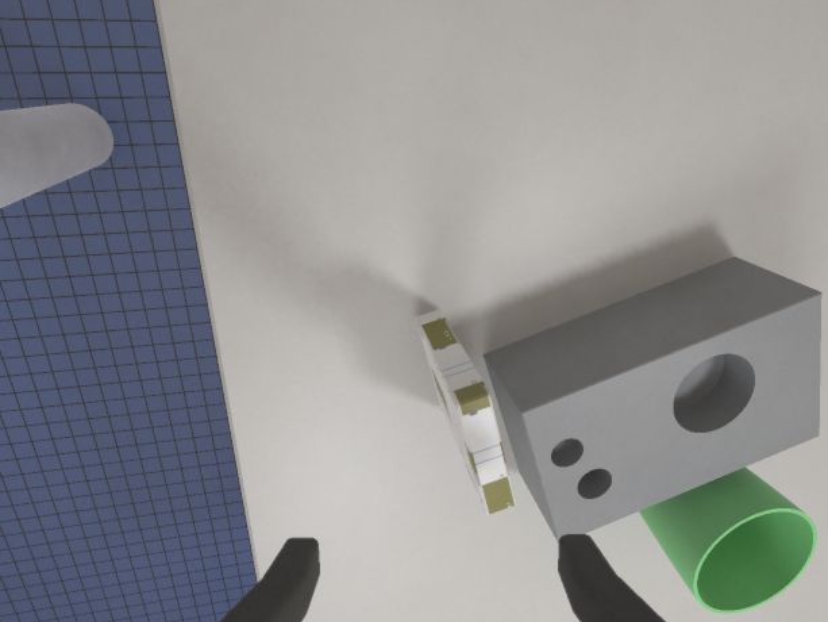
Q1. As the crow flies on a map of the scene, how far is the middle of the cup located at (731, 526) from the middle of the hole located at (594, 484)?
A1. 0.092 meters

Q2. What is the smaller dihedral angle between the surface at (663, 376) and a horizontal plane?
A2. 0 degrees

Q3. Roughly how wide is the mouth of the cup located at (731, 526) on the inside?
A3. 0.060 meters

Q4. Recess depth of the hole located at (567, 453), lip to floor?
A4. 0.009 meters

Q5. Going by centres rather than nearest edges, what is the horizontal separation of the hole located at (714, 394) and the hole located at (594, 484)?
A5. 0.062 meters

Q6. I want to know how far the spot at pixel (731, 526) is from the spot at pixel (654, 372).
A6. 0.086 meters

